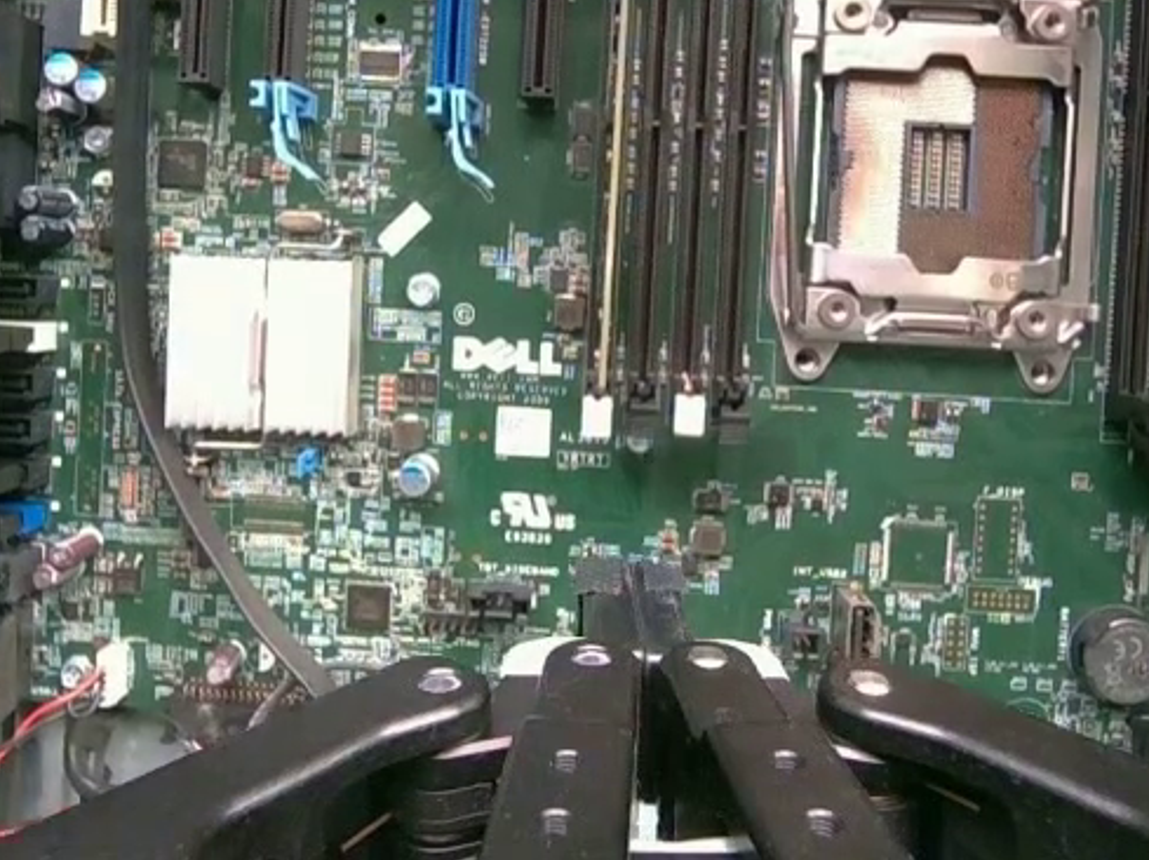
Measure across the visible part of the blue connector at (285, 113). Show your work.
Real size: about 1.9 cm
Edge pixels: (285, 81), (285, 163)
Size in the image = 163 - 81 = 82 px
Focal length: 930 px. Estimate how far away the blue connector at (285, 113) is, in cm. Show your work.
Distance from the camera = focal length * real size / size in the image = 930 * 1.9 / 82 = 21.5 cm
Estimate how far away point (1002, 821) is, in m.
0.088
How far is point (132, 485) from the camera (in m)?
0.229
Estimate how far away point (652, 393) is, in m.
0.217
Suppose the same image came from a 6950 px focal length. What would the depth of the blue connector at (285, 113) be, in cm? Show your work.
Distance from the camera = focal length * real size / size in the image = 6950 * 1.9 / 82 = 161.0 cm
